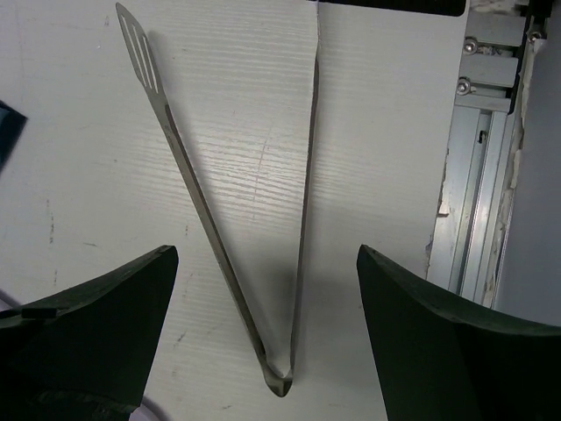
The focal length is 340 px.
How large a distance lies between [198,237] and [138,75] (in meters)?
0.13

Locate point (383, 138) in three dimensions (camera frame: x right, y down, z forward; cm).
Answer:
(7.1, -5.4, 23.6)

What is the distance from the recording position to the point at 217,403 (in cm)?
25.1

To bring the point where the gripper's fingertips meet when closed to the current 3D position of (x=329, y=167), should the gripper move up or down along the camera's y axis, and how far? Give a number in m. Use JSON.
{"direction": "up", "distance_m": 0.050}

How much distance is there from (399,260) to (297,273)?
0.234 ft

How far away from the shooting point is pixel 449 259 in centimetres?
24.1

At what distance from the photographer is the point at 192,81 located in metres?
0.25

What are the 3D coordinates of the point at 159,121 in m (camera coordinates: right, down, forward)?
(-0.088, -0.069, 0.249)

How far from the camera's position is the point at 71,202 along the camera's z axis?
258 mm

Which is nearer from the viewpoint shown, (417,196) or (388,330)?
(388,330)

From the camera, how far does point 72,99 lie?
255mm

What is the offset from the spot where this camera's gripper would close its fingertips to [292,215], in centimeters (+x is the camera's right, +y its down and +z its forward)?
(1.4, -1.7, 9.4)

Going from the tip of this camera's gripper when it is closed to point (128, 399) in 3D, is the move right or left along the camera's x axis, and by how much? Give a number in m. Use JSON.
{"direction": "left", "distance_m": 0.041}

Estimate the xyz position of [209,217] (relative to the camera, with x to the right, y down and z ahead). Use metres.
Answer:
(-0.051, 0.001, 0.248)

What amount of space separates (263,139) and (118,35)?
0.13 metres

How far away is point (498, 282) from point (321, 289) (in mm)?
128

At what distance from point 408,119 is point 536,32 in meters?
0.10

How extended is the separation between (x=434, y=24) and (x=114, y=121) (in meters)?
0.24

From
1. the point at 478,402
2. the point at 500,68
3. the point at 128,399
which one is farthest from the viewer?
the point at 500,68

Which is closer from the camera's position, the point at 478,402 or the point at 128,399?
the point at 478,402

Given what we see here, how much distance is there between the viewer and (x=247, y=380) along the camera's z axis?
0.25 meters

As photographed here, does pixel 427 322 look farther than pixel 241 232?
No

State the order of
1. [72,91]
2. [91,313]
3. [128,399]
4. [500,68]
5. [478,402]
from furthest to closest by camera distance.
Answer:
[72,91] → [500,68] → [128,399] → [91,313] → [478,402]

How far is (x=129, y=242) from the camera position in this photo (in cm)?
25.4

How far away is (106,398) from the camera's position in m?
0.09

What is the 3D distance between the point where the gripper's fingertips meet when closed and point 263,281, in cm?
10.2

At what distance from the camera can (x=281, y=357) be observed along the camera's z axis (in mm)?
246
